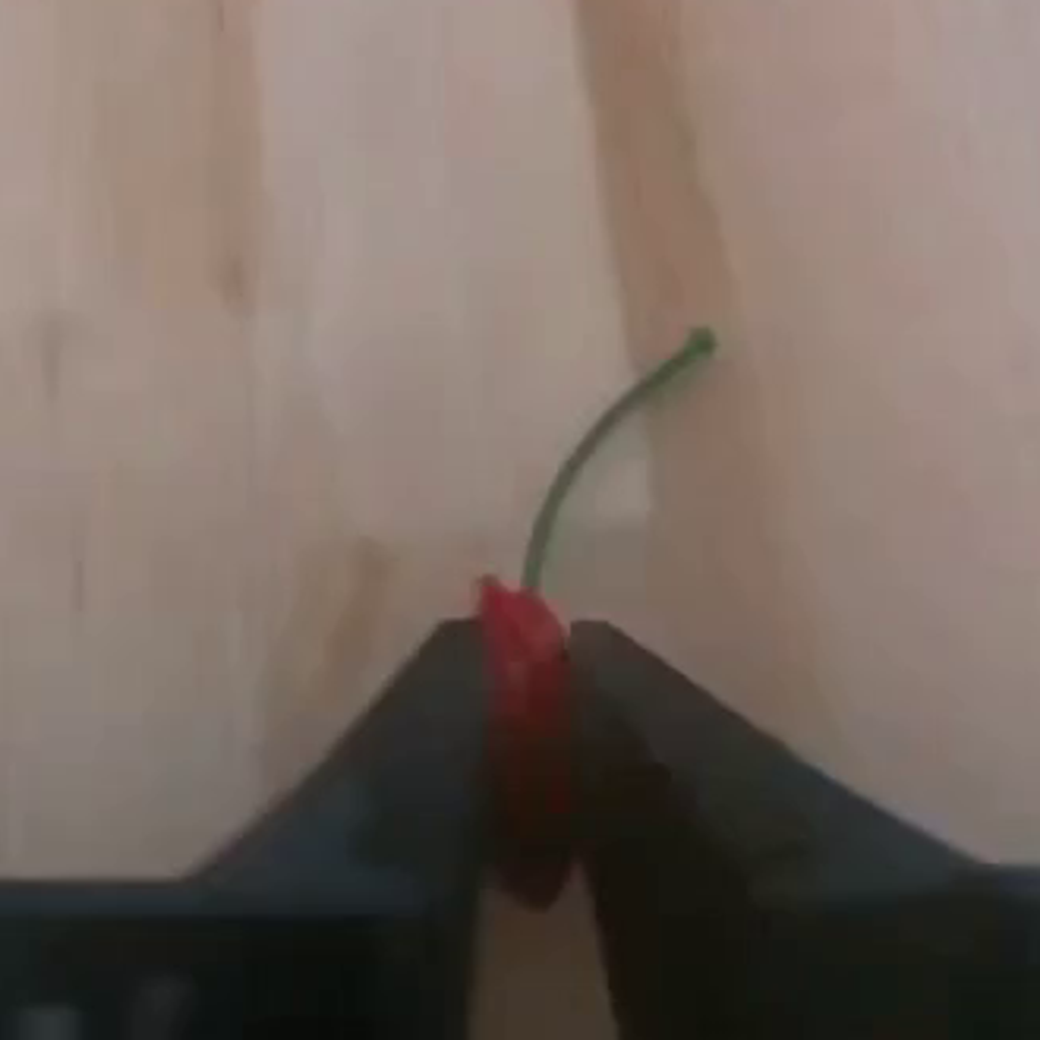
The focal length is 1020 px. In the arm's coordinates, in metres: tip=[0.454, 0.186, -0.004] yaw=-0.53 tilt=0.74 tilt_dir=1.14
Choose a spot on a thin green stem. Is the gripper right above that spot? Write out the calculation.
Thin green stem: at (575, 458)
Where the gripper would land: (534, 661)
Error right in the image ≈ 0.006 m
Error up in the image ≈ 0.024 m
Image right, in the arm's axes = (cos(yaw), sin(yaw)) = (cos(-0.53), sin(-0.53)) = (0.863, -0.506)
Image up, in the arm's axes = (-sin(yaw), cos(yaw)) = (0.506, 0.863)
Move = error right * image right + error up * image up = 0.006 * (0.863, -0.506) + 0.024 * (0.506, 0.863) = (0.017, 0.018) m
New position = tip + move = (0.454, 0.186) + (0.017, 0.018) = (0.471, 0.204) m
Length of the move = sqrt(0.017^2 + 0.018^2) = 0.025 m
Lined up (within 0.02 m)? 0.025 >= 0.02, so no
